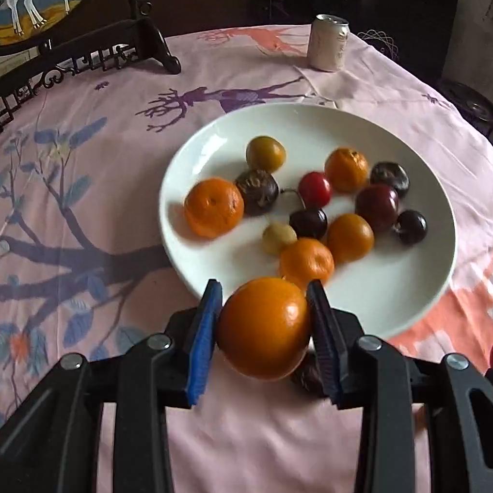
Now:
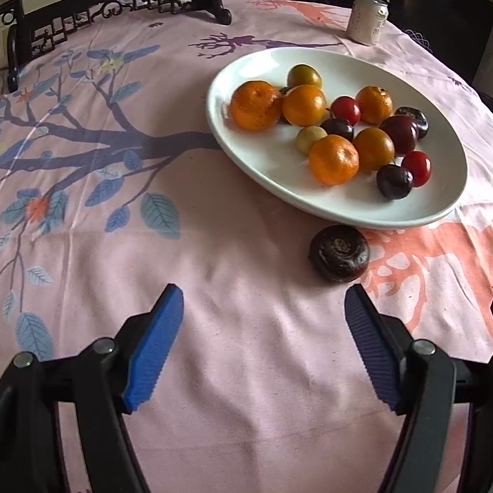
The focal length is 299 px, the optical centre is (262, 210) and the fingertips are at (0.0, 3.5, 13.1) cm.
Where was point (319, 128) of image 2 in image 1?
[288, 227]
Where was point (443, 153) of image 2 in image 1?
[427, 208]
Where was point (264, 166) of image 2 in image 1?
[231, 281]
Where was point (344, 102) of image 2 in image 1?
[313, 179]
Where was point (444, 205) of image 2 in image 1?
[435, 287]
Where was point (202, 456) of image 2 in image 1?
out of view
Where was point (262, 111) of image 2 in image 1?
[221, 221]
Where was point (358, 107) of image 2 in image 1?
[328, 180]
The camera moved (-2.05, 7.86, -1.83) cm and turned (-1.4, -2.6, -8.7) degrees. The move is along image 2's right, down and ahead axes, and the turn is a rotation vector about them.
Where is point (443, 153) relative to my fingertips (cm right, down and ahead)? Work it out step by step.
In image 1: (427, 208)
Lens distortion: too large to triangulate
Depth by eye ≈ 26.1 cm
Right of the camera ≈ 18.5 cm
Down from the camera ≈ -5.9 cm
From the fingertips = (right, down, depth) - fingertips = (18.5, -5.9, 26.1) - (0.0, 3.5, 13.1) = (18.5, -9.4, 13.0) cm
Would the fingertips close on that exact spot? no
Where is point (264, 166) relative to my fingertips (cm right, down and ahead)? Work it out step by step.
In image 1: (231, 281)
Lens distortion: small
Corrected for the turn = (231, 281) rotated by (1.4, 2.6, 8.7) degrees = (235, 269)
Shift in y = 269 - 166 = 103 px
Pixels from centre = 269 - 210 = 59 px
Depth = (focal length × move down - pixels from centre × move ahead) / shift = (299 × 7.86 - 59 × (-1.83)) / 103 = (2350.14 - (-107.97)) / 103 = 2458.11 / 103 = 23.9 cm
Right of the camera = (x - centre x) × depth / focal length = (264 - 262) × 23.9 / 299 = 0.2 cm
Down from the camera = (y - centre y) × depth / focal length = (166 - 210) × 23.9 / 299 = -3.5 cm
From the fingertips = (right, down, depth) - fingertips = (0.2, -3.5, 23.9) - (0.0, 3.5, 13.1) = (0.2, -7.0, 10.8) cm
Would the fingertips close on that exact spot? no
